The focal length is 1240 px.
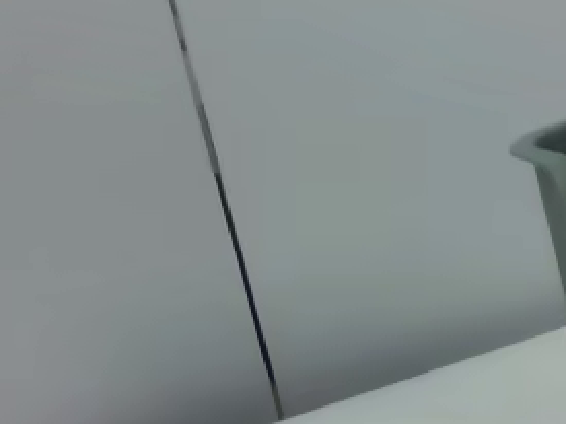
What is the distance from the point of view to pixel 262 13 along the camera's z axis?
31.95 inches

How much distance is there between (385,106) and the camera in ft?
2.751

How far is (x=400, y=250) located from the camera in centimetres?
85.8

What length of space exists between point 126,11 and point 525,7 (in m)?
0.268

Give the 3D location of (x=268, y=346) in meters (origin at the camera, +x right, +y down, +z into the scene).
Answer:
(-0.010, 0.093, 0.852)

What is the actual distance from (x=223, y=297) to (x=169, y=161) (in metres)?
0.099

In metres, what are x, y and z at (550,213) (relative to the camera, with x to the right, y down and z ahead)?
(0.100, 0.000, 0.462)

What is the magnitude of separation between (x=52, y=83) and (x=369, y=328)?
0.893 ft

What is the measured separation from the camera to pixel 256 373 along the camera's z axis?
849mm

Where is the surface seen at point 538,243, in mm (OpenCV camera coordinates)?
(180, 23, 874)

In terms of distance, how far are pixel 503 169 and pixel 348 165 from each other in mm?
110

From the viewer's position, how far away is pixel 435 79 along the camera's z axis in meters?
0.841

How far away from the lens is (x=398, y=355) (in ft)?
2.859

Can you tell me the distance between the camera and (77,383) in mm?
815

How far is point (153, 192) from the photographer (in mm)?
812

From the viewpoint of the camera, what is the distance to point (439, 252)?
0.863 m

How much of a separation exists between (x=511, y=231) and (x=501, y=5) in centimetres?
15.7

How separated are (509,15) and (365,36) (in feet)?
0.329
